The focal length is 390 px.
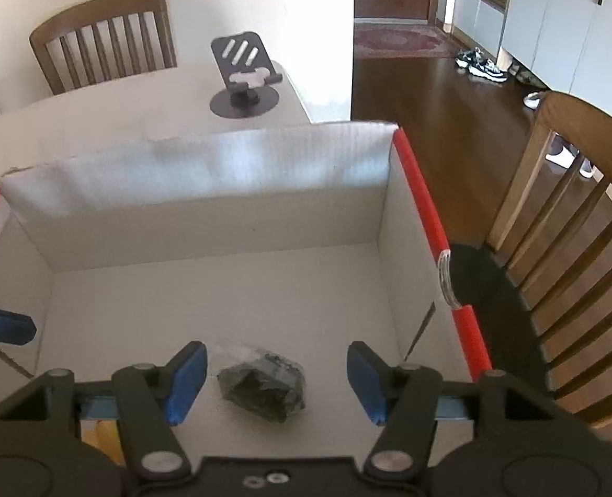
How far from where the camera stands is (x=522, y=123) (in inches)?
69.20

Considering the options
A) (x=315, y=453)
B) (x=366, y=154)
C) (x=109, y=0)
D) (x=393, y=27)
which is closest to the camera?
(x=315, y=453)

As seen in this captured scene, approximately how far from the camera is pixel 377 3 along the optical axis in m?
2.422

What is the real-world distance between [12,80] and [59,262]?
121.2 cm

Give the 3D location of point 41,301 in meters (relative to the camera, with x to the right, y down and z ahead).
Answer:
(-0.208, 0.041, 0.254)

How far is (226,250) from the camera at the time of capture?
290 mm

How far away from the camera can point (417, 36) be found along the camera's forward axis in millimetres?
2374

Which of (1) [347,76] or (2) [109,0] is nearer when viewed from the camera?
(2) [109,0]

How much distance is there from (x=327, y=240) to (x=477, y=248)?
50.5cm

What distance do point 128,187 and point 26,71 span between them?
4.046 ft

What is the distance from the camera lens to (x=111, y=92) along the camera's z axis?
1.579 feet

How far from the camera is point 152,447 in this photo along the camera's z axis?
57mm

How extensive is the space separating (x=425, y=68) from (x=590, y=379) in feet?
6.913

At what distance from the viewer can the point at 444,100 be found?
6.121ft

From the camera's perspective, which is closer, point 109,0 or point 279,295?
point 279,295

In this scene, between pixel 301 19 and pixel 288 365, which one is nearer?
pixel 288 365

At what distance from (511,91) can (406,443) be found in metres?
2.470

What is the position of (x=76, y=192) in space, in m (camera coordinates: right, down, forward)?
(-0.153, -0.039, 0.227)

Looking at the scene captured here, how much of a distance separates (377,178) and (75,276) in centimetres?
25.0

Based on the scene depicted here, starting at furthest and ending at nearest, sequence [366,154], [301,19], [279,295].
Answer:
1. [301,19]
2. [279,295]
3. [366,154]

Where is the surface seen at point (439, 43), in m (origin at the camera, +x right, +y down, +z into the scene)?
(0.941, -1.418, 2.324)

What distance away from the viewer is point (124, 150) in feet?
0.693

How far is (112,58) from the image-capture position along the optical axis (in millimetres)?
1014
